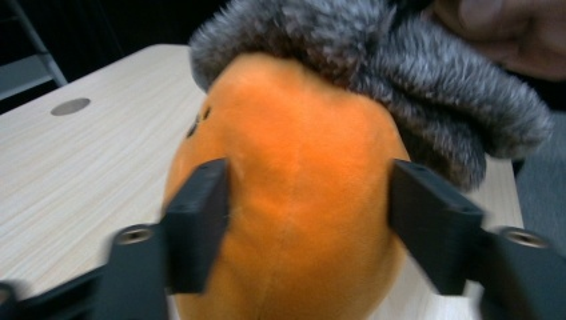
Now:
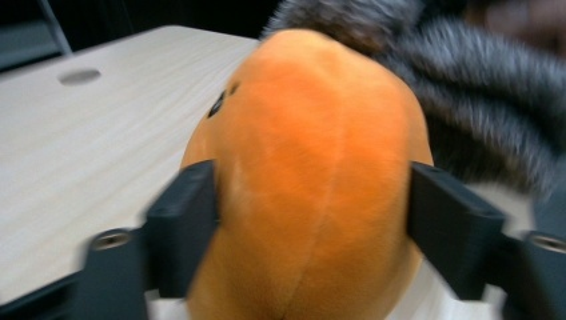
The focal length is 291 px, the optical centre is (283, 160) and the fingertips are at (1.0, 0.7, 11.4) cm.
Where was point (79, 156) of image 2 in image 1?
[75, 183]
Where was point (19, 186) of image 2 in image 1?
[20, 217]
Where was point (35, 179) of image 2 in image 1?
[35, 209]
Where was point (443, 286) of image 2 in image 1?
[426, 282]
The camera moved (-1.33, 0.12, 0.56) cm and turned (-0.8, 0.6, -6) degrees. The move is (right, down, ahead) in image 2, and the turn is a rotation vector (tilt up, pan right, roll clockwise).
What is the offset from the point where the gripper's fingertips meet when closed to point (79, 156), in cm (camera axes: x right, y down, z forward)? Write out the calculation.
In image 1: (75, 183)
Lens distortion: small
Without the rotation = (75, 183) rotated by (0.8, -0.6, 6) degrees = (69, 157)
Shift in x = 69 − 79 = -10 px
Pixels from centre = 69 − 283 = -214 px
Depth = (focal length × move right − pixels from centre × move ahead) ÷ shift = (291 × (-1.33) − (-214) × 0.56) ÷ (-10) = (-387.03 − (-119.84)) ÷ (-10) = -267.19 ÷ (-10) = 26.7 cm
Right of the camera ≈ -18.9 cm
Down from the camera ≈ -0.3 cm
Offset = (right, down, depth) − fingertips = (-18.9, -0.3, 26.7) − (1.0, 0.7, 11.4) = (-19.9, -1.0, 15.3) cm
Between the fingers? no
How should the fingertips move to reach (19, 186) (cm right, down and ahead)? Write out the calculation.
In image 1: (20, 217)
Lens distortion: small, but the point shifts too little to triangulate reliably
Estimated depth ≈ 23.1 cm
Right of the camera ≈ -21.2 cm
Down from the camera ≈ 2.1 cm
Offset = (right, down, depth) − fingertips = (-21.2, 2.1, 23.1) − (1.0, 0.7, 11.4) = (-22.2, 1.4, 11.7) cm
Between the fingers? no
